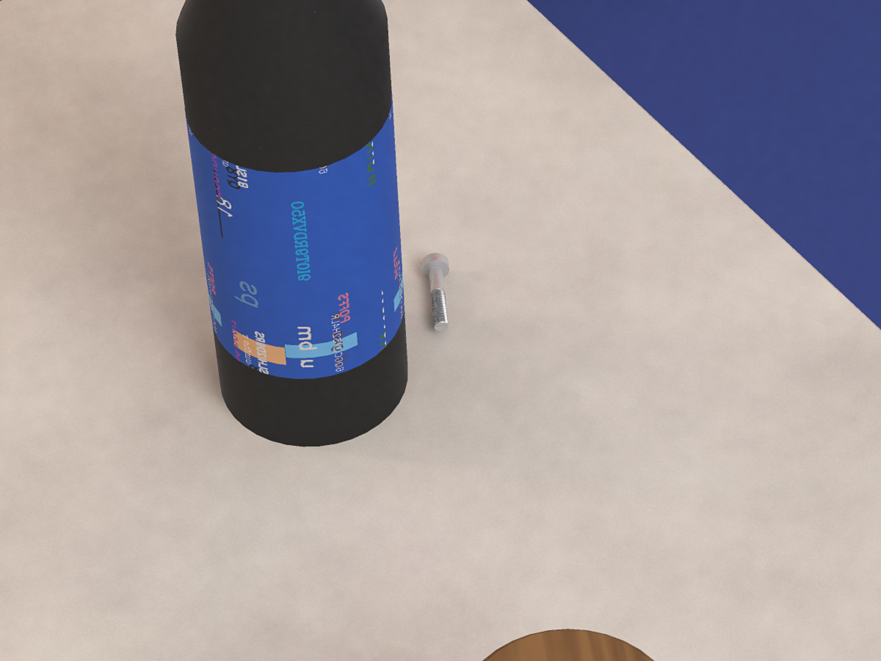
Seen from the camera, the bolt @ column 436, row 275 lies at a depth of 1.23 meters.
The camera is separated from point column 399, row 285 by 1.16 meters.
Between point column 155, row 53 and the bolt @ column 436, row 275, the distance is 0.20 meters.
